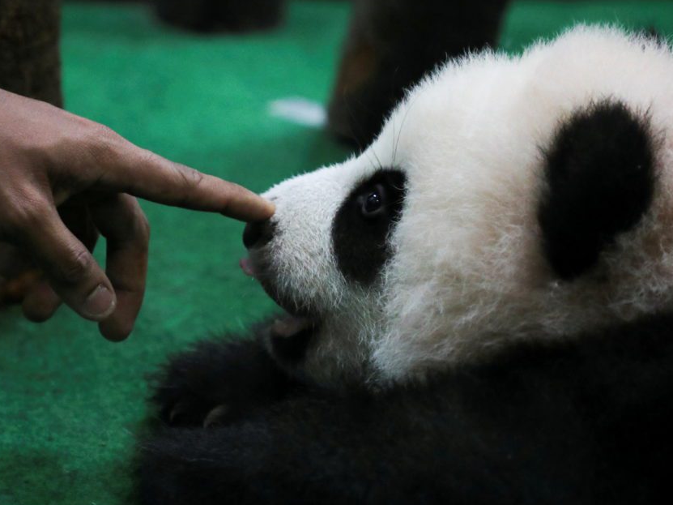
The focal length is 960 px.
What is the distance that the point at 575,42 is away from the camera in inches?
65.8

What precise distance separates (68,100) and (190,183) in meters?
2.68

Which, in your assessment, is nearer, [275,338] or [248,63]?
[275,338]

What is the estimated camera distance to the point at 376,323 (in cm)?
166

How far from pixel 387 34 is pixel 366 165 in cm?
209

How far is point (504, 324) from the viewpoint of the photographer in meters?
1.48

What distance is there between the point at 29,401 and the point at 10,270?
58 cm

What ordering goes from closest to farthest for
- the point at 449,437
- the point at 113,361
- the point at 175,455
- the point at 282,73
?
the point at 449,437
the point at 175,455
the point at 113,361
the point at 282,73

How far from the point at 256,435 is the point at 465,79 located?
728 mm

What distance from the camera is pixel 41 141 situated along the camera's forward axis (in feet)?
5.07

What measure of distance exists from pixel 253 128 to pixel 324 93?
75 cm

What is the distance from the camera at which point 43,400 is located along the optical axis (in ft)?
6.81

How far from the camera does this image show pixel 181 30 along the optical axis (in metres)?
5.66

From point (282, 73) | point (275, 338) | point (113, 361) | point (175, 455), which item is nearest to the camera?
point (175, 455)

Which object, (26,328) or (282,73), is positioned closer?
(26,328)

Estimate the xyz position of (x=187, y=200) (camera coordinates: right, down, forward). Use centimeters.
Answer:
(-26, -9, 172)

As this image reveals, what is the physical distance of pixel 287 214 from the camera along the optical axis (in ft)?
5.83

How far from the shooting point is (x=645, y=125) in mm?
1362

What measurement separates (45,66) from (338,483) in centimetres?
159

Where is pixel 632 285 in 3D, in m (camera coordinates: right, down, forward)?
(0.43, 0.05, 1.40)

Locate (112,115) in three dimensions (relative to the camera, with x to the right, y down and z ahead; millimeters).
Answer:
(-935, -571, 4054)

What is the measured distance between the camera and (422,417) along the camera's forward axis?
1.37 meters
